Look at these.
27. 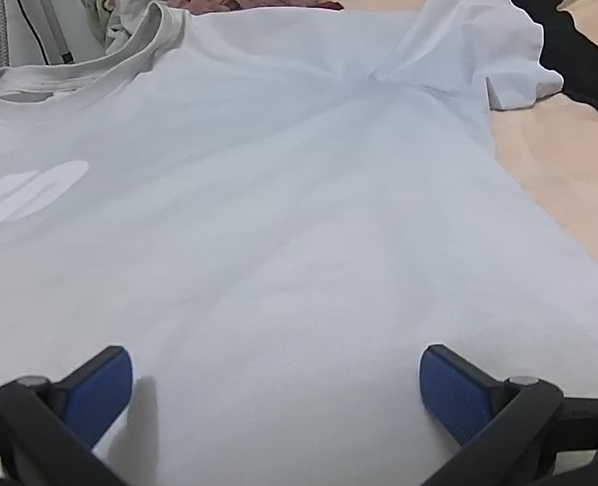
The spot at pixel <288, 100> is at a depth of 37 cm.
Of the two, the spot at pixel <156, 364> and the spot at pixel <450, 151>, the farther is the spot at pixel <450, 151>.
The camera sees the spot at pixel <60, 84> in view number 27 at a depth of 46 cm.
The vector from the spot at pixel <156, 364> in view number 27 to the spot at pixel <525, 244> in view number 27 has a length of 15 cm.
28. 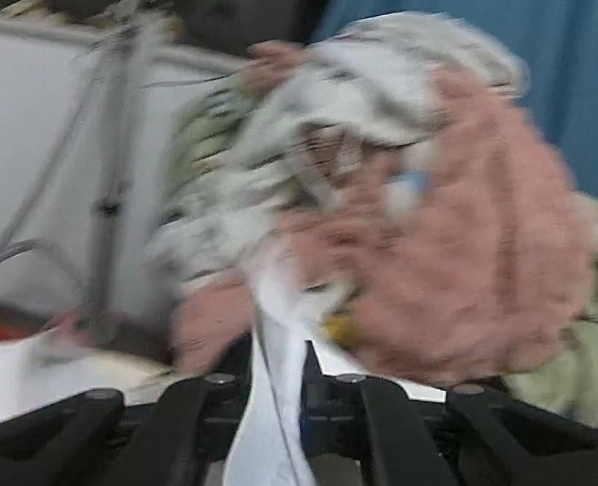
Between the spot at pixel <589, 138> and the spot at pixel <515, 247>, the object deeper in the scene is the spot at pixel <589, 138>.
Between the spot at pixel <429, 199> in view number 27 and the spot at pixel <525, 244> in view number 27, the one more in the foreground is the spot at pixel <525, 244> in view number 27.
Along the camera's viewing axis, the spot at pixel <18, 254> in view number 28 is 138 cm out.
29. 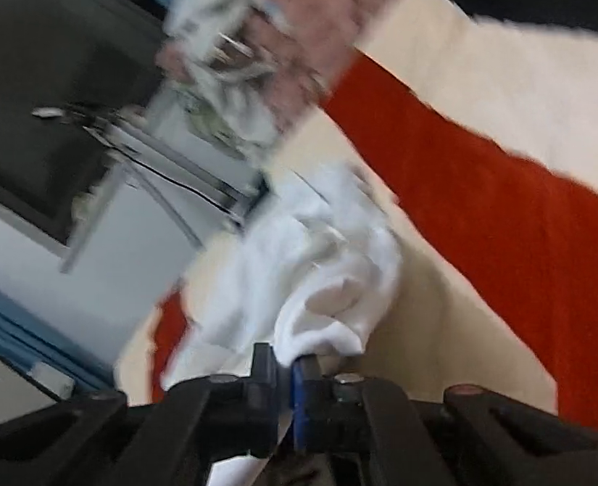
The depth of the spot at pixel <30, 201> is 193 cm.
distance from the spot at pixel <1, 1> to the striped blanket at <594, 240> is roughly 209 cm
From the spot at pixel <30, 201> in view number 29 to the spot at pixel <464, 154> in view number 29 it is 194 cm.
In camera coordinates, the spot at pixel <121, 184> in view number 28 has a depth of 112 cm.
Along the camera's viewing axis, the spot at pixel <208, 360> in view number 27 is 18 cm out.
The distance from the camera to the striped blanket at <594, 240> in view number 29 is 24 cm.
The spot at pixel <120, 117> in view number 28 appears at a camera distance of 106 cm.
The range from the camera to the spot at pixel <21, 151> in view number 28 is 132 cm.
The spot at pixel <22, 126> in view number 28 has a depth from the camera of 130 cm.
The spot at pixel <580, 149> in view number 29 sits 29 cm from the camera.
